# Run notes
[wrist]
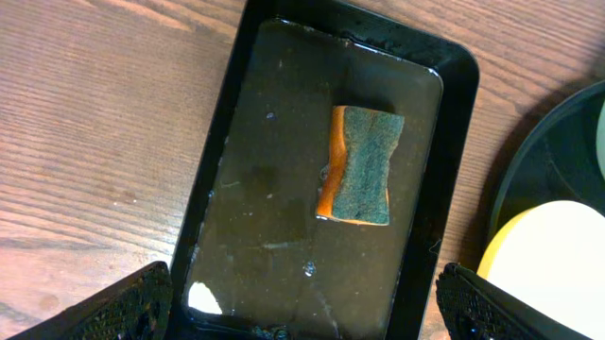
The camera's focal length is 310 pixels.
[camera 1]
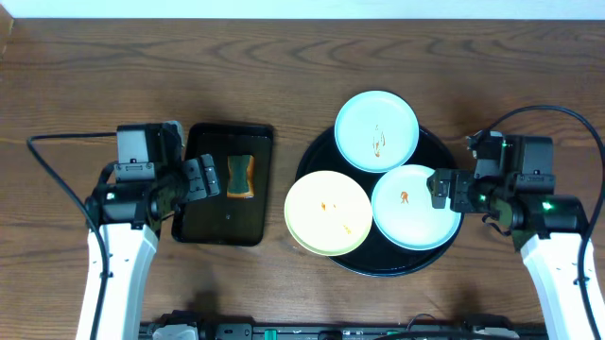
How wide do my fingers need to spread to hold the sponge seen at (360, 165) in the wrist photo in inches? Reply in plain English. Just about 1.8 in.
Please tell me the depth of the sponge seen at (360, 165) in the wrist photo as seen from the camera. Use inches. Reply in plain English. The depth is 9.1 in.
